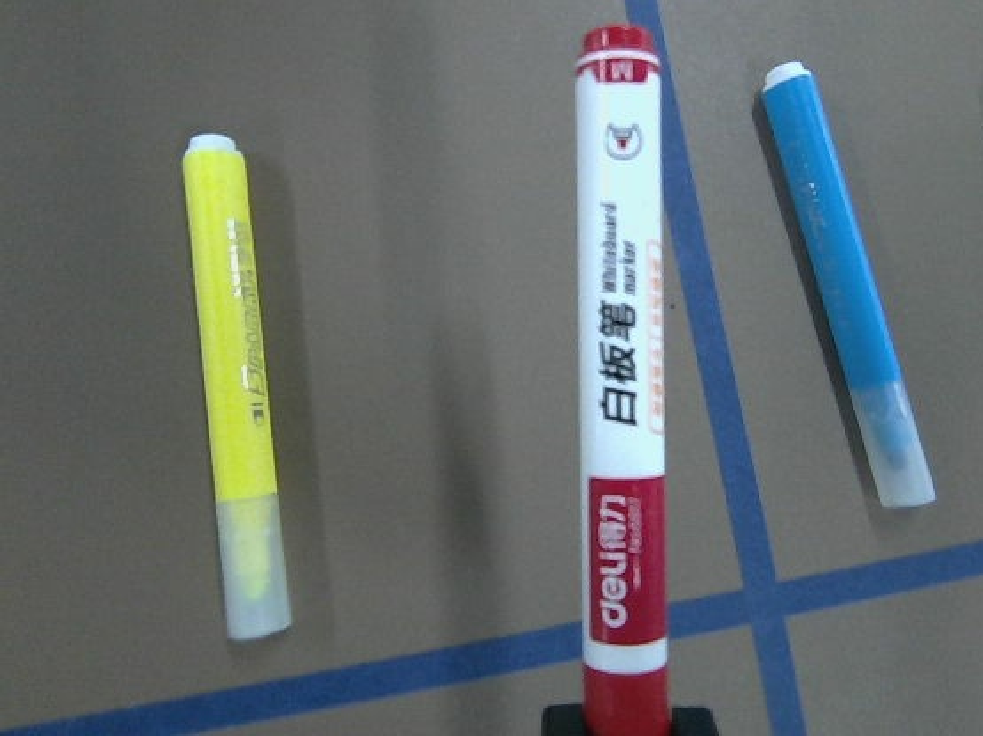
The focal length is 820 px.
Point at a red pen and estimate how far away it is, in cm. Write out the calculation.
Location: (616, 70)
Endpoints: (580, 381), (662, 380)
Size in pixels = √((662 - 580)² + (381 - 380)²) = 82 px
Real size ≈ 1.4 cm
Distance from the camera = focal length · real size / size in pixels = 820 · 1.4 / 82 = 14.0 cm
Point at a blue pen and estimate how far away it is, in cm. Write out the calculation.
Location: (790, 96)
Endpoints: (782, 66), (911, 506)
Size in pixels = √((911 - 782)² + (506 - 66)²) = 459 px
Real size ≈ 13.1 cm
Distance from the camera = focal length · real size / size in pixels = 820 · 13.1 / 459 = 23.4 cm
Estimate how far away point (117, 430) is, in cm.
22.1
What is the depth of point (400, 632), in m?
0.223
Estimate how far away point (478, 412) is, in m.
0.232
